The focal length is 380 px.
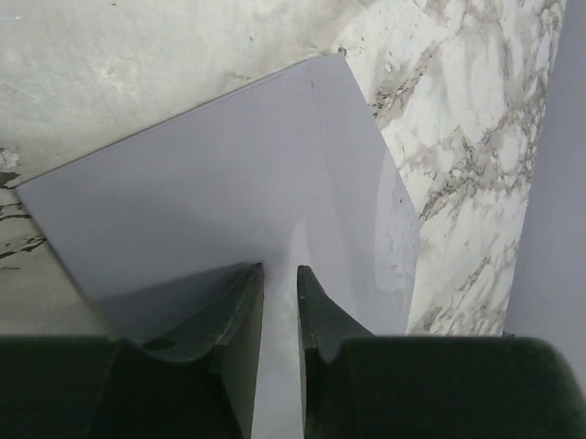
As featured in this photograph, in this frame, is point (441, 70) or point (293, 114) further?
point (441, 70)

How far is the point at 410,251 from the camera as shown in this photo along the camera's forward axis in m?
0.267

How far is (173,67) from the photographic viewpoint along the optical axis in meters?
0.112

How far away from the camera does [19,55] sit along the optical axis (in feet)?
0.279

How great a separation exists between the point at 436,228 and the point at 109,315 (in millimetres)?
249

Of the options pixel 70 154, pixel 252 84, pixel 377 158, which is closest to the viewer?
pixel 70 154

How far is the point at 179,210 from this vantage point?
12.1 centimetres

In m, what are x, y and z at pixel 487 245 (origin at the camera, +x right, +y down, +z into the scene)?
(0.220, 0.030, 0.423)

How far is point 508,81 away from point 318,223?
0.293 metres

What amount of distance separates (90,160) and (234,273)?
0.065m

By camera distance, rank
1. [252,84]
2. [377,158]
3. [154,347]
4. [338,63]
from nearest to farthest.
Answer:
[154,347]
[252,84]
[338,63]
[377,158]

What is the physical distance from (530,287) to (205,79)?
0.649m

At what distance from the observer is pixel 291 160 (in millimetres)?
155

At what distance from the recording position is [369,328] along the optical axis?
24.3cm

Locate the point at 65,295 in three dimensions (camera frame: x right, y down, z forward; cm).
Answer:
(-6.1, 2.0, 10.1)

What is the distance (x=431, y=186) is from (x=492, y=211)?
183 millimetres

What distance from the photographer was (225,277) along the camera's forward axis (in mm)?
141

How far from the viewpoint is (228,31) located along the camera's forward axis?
0.403 feet

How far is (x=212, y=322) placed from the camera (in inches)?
3.48

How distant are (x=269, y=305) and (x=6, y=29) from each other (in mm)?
123

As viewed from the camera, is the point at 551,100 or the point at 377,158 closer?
the point at 377,158

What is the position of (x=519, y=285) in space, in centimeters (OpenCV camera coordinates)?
(37.0, 10.8, 60.8)

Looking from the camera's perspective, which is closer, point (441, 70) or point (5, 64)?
point (5, 64)
